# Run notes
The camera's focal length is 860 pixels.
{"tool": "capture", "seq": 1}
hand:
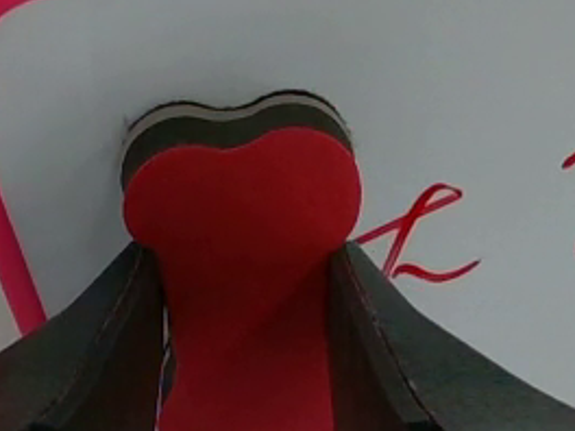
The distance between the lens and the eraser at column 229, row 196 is 13.9 centimetres.
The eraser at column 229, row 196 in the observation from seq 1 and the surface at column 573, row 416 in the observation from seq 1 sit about 7.3 centimetres from each other.
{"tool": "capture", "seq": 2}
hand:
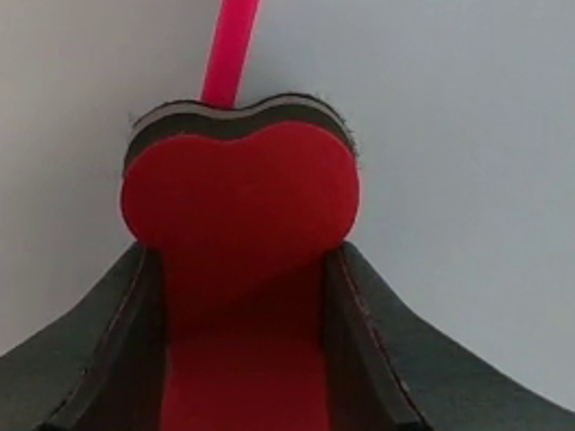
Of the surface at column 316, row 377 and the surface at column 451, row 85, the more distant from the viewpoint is the surface at column 451, row 85.
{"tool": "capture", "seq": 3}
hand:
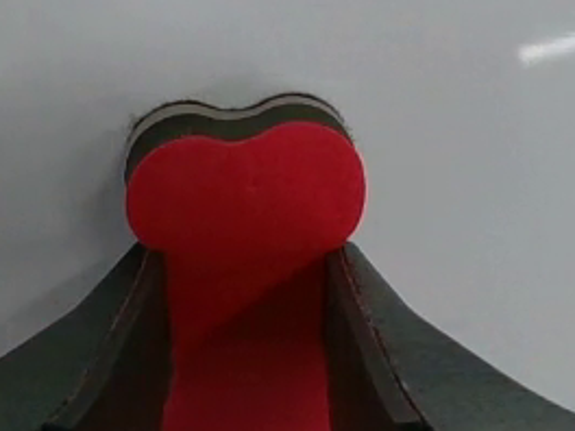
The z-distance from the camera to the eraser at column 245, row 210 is 13.4 centimetres.
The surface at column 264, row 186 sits 13.3 centimetres from the camera.
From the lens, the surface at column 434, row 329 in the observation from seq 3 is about 10.4 centimetres away.
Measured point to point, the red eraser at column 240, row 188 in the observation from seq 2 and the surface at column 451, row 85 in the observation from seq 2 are 14.8 centimetres apart.
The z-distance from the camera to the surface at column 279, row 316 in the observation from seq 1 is 14.8 centimetres.
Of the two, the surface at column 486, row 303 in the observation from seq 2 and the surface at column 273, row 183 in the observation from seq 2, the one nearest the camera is the surface at column 273, row 183 in the observation from seq 2.
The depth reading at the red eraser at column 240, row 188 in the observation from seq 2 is 13.6 centimetres.
